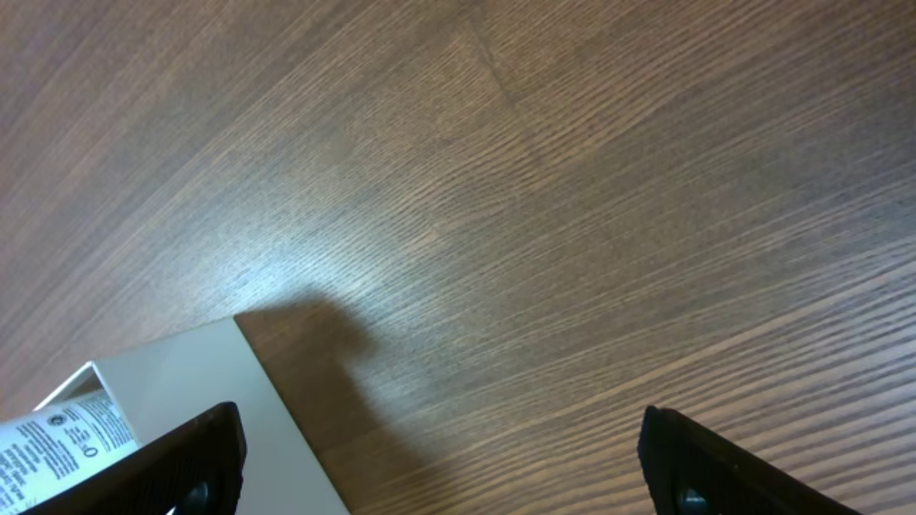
Is the white Pantene tube still farther away than 20 centimeters along the line the tool tip is pointing? Reply YES or NO. -> NO
From the jaws, how far left or right is the white Pantene tube (cm)? Leave out the unit. Positive means left. -> 20.3
wrist camera vertical offset from the gripper's centerline to the white Pantene tube
(Unit: cm) Leave out the unit. Use signs: + is up. -> -11.8
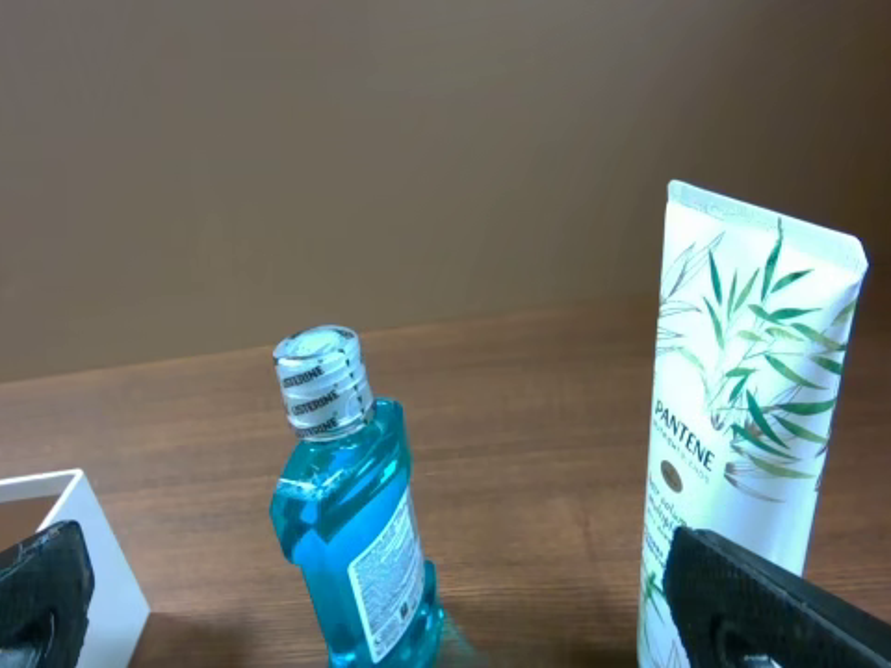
Is the blue mouthwash bottle still farther away than 15 centimeters along the line the tool tip is pointing? Reply YES or NO. -> NO
From the jaws, how far left or right is the blue mouthwash bottle (cm)? Leave out the unit. Count left as positive. -> 1.8
wrist camera vertical offset from the gripper's centerline to the white Pantene tube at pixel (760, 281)
(Unit: cm) Leave out the unit. Positive means up. -> 2.0
